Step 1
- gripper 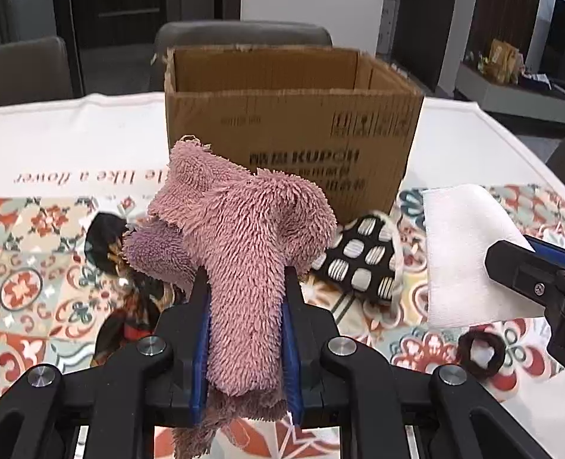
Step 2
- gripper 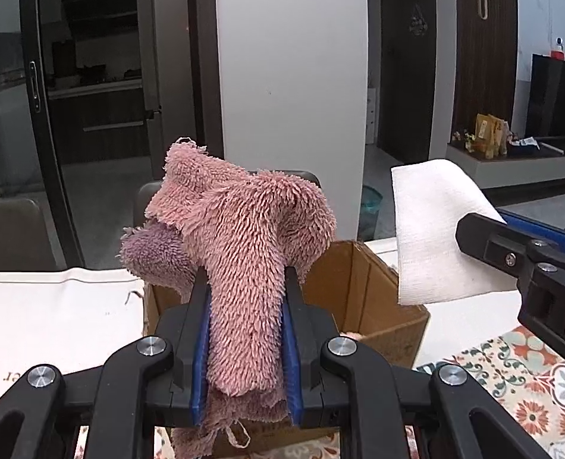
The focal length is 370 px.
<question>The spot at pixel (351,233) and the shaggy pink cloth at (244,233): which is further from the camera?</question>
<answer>That's the spot at pixel (351,233).</answer>
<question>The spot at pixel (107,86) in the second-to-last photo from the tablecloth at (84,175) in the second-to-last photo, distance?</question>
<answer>Looks like 230.3 centimeters.</answer>
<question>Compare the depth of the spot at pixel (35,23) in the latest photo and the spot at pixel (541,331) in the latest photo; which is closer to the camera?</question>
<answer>That would be the spot at pixel (541,331) in the latest photo.</answer>
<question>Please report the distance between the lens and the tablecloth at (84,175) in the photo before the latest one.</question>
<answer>It's about 41.5 centimeters away.</answer>
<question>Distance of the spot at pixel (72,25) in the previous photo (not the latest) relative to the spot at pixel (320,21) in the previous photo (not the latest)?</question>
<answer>approx 105.0 centimeters</answer>
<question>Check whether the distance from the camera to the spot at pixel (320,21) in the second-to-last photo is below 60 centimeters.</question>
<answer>no</answer>
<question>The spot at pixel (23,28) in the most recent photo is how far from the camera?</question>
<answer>Approximately 100.2 centimeters.</answer>
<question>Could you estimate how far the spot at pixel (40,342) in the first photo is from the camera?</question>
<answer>Around 24.9 centimeters.</answer>
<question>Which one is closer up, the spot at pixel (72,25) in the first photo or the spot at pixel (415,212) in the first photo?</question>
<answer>The spot at pixel (415,212) in the first photo is nearer the lens.</answer>
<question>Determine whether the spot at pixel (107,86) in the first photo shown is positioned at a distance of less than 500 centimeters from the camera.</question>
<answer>yes</answer>
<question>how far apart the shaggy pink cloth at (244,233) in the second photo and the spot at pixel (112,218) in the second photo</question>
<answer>240.4 centimeters</answer>
